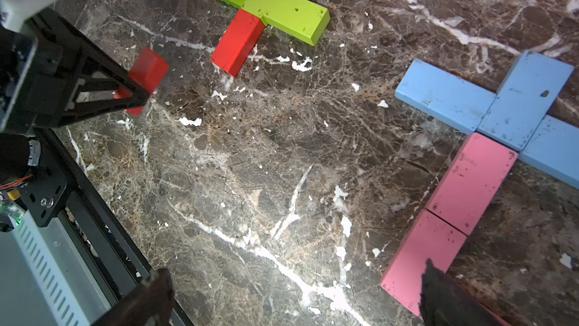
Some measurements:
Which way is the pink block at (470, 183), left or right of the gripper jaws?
right
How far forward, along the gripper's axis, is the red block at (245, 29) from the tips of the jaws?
21.0 cm
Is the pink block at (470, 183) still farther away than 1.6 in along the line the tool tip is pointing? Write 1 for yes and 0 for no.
1
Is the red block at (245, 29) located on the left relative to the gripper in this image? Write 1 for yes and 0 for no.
1
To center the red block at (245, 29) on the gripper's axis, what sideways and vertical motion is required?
5.3 cm to the left, then 6.8 cm up
